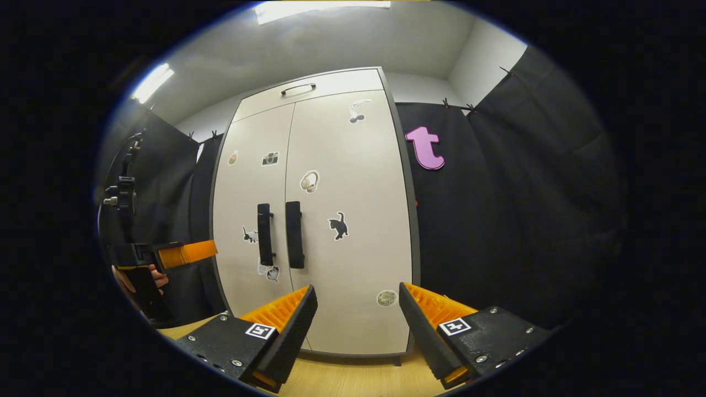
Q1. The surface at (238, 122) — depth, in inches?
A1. 17.1

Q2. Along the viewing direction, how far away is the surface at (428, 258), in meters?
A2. 0.717

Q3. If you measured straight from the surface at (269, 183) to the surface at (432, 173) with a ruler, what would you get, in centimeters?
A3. 71.9

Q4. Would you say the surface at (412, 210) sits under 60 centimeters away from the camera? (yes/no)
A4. Yes

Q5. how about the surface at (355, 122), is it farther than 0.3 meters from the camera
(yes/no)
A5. Yes

